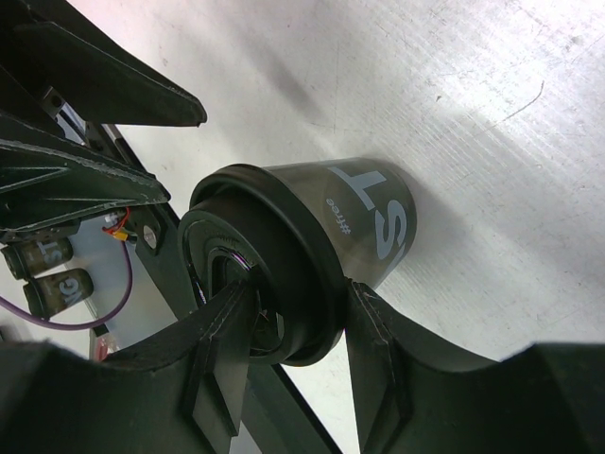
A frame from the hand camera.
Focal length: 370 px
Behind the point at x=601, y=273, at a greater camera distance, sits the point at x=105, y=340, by 619 mm.
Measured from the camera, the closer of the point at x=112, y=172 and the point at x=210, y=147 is the point at x=112, y=172.
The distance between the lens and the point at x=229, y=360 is 105 mm.
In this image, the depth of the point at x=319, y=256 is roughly 125 mm.
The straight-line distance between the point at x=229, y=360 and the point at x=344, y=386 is 217 mm.
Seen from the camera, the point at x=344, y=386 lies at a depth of 295 mm.
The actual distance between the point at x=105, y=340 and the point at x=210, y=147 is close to 638 mm.
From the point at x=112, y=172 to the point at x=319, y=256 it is 85 mm.
